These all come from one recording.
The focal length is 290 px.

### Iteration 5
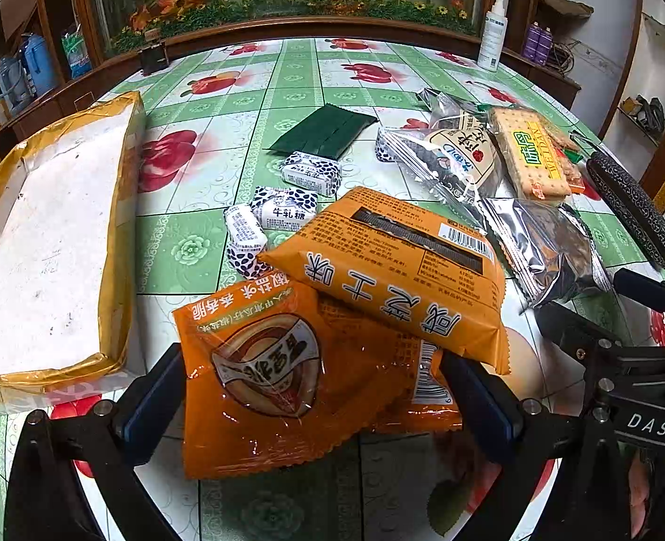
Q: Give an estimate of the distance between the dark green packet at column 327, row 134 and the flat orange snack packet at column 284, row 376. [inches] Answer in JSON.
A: {"answer_in": 6.8}
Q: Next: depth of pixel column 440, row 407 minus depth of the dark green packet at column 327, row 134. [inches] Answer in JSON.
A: {"answer_in": -4.2}
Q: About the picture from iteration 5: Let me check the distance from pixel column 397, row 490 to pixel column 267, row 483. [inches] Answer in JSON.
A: {"answer_in": 1.9}
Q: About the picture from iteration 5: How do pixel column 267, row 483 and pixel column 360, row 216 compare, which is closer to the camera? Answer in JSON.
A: {"answer": "pixel column 267, row 483"}

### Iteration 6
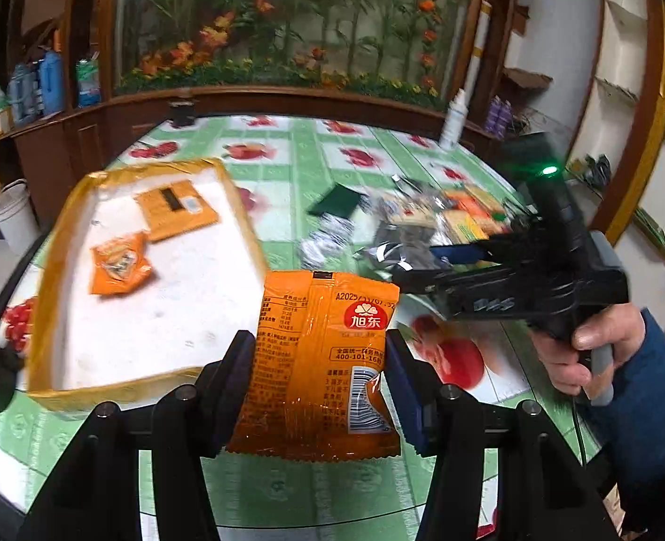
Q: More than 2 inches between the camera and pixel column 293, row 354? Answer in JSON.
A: {"answer": true}
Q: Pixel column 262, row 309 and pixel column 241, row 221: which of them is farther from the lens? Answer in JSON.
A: {"answer": "pixel column 241, row 221"}
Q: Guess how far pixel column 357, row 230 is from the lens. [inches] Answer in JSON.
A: {"answer_in": 13.0}
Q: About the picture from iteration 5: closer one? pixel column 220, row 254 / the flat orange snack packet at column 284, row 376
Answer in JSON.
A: {"answer": "flat orange snack packet at column 284, row 376"}
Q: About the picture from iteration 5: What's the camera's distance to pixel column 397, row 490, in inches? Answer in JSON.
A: {"answer_in": 3.3}
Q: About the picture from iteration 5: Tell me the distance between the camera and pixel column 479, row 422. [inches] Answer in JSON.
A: {"answer_in": 2.9}
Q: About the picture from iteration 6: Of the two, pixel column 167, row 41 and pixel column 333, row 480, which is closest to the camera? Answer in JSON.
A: {"answer": "pixel column 333, row 480"}
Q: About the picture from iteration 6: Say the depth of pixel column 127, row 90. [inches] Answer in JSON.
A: {"answer_in": 36.8}
